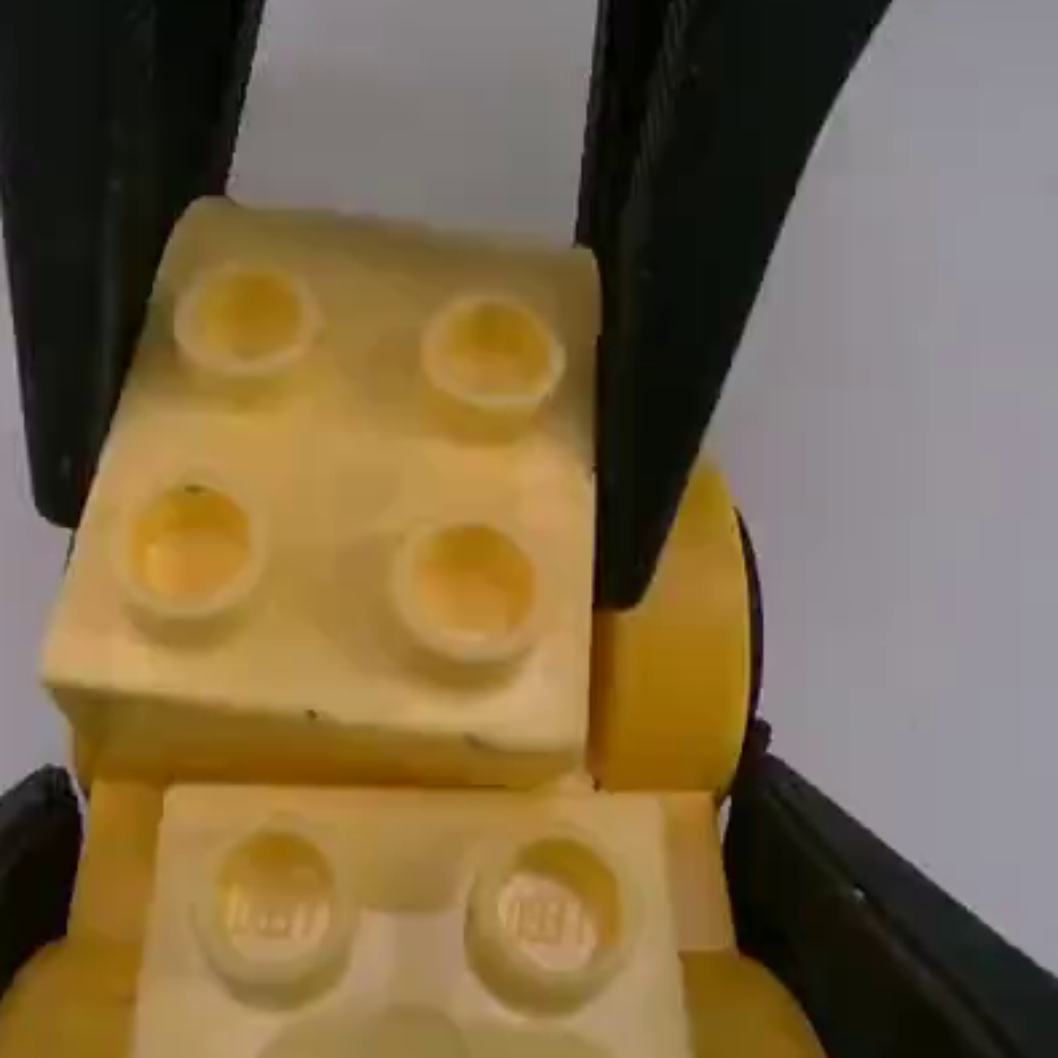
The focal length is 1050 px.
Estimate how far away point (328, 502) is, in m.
0.067
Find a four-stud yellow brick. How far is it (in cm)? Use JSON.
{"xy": [336, 491], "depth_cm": 6.7}
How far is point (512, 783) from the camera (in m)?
0.063
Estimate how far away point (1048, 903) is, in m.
0.101
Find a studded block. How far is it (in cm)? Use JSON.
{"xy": [419, 933], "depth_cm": 5.9}
